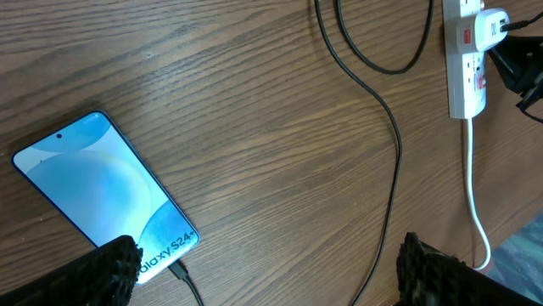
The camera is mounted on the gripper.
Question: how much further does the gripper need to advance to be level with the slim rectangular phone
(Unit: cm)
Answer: Around 12.6cm to go.

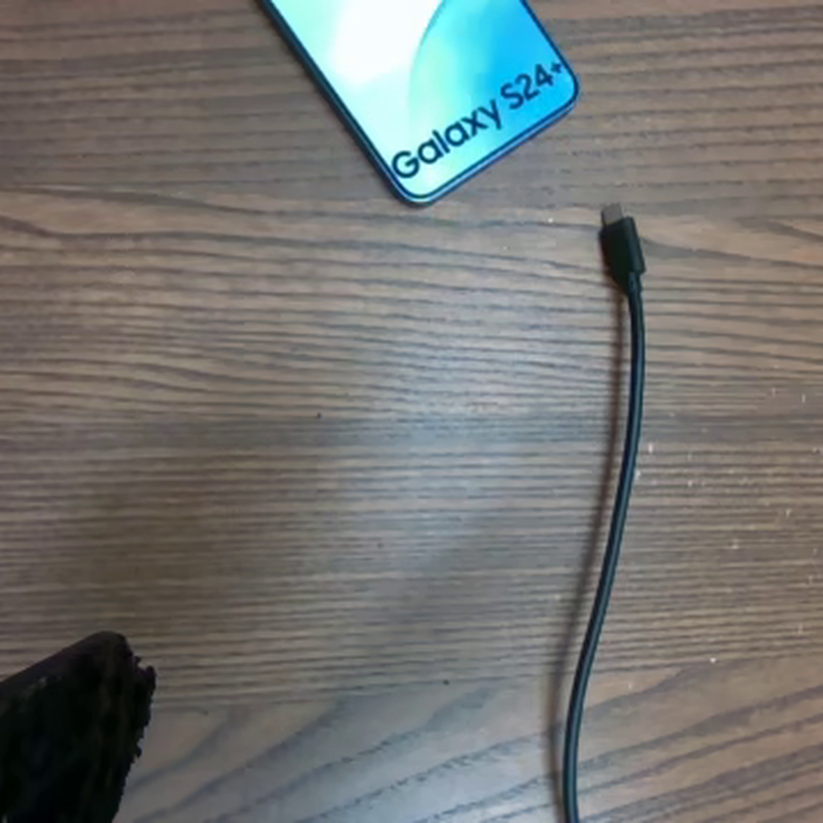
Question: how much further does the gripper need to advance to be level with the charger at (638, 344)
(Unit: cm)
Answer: Around 16.8cm to go.

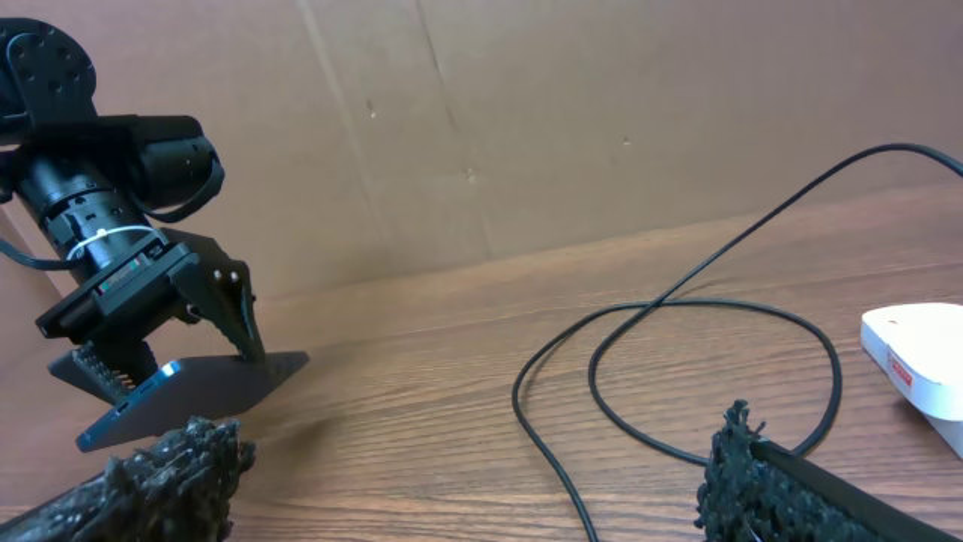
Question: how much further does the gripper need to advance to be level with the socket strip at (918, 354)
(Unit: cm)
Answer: Around 14.8cm to go.

